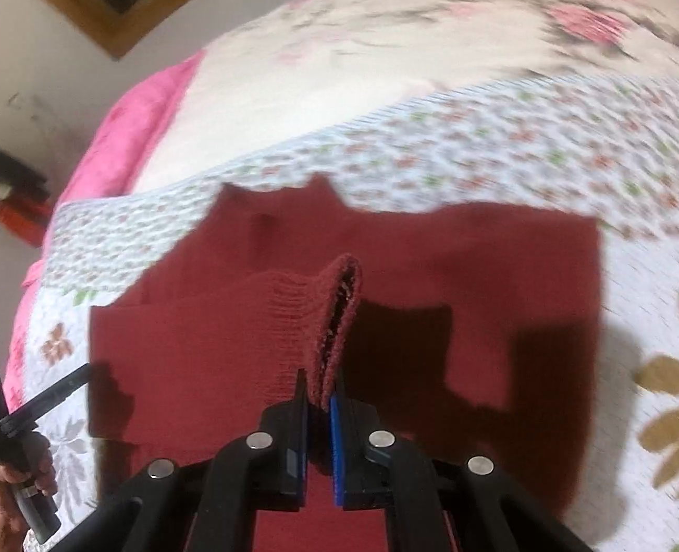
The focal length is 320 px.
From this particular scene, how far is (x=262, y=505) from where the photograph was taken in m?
0.058

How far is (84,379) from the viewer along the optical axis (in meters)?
0.246

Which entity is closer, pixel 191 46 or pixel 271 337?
pixel 271 337

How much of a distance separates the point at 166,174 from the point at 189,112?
202 mm

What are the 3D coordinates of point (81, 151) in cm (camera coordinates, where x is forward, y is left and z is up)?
(174.2, 196.3, 101.9)

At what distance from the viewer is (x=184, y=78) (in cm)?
66.2

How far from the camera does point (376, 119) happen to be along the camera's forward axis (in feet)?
0.926

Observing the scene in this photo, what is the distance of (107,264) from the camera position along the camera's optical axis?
40.8cm

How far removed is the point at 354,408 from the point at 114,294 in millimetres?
436

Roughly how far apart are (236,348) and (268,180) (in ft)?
0.708

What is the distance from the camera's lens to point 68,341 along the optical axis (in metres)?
0.373

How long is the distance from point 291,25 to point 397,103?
501 millimetres

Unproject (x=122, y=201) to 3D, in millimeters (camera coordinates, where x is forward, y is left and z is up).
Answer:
(429, 353, 130)

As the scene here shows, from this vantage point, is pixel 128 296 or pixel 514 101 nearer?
pixel 514 101

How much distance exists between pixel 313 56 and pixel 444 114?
0.289 meters

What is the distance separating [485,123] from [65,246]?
25.40 inches

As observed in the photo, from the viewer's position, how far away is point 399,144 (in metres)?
0.261

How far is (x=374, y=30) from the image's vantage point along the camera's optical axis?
15.21 inches

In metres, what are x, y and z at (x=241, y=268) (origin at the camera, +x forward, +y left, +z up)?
(0.278, 0.088, 0.007)

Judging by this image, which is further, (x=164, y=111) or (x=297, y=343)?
(x=164, y=111)

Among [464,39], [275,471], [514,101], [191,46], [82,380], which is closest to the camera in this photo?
[275,471]

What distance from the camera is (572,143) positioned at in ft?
0.569

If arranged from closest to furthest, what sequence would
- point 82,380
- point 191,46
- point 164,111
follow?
1. point 82,380
2. point 164,111
3. point 191,46
